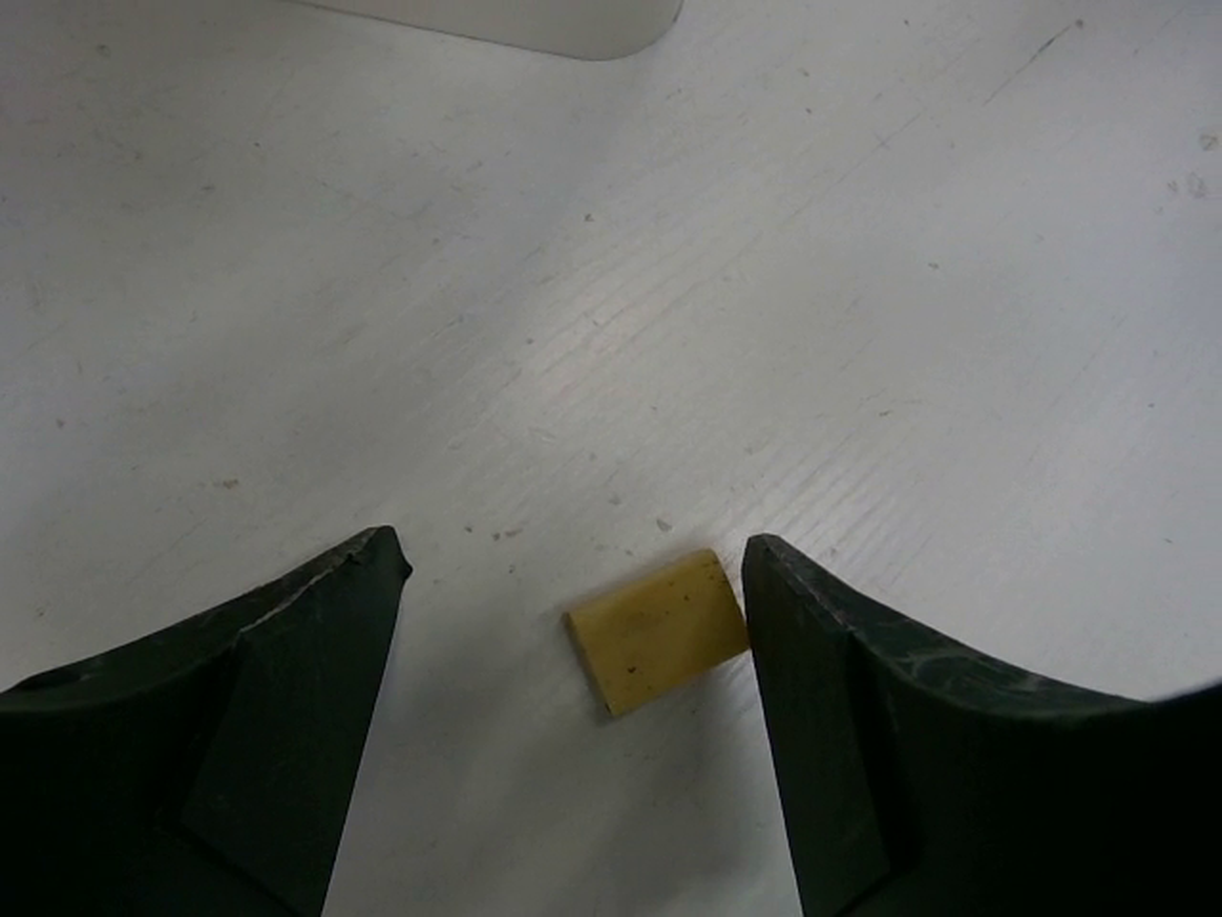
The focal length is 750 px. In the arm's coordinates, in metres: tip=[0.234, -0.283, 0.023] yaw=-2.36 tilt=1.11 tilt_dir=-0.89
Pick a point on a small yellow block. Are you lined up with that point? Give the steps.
Small yellow block: at (673, 625)
Spot straight below the gripper: (563, 554)
Error right in the picture ≈ 0.019 m
Error up in the picture ≈ -0.015 m
Picture right, in the arm's axes = (cos(yaw), sin(yaw)) = (cos(-2.36), sin(-2.36)) = (-0.710, -0.704)
Picture up, in the arm's axes = (-sin(yaw), cos(yaw)) = (0.704, -0.710)
Move = error right * picture right + error up * picture up = 0.019 * (-0.710, -0.704) + (-0.015) * (0.704, -0.710) = (-0.024, -0.003) m
Target = tip + move = (0.234, -0.283) + (-0.024, -0.003) = (0.210, -0.286) m
Distance to move = sqrt((-0.024)^2 + (-0.003)^2) = 0.024 m
Lined up (within 0.02 m)? 0.024 >= 0.02, so no
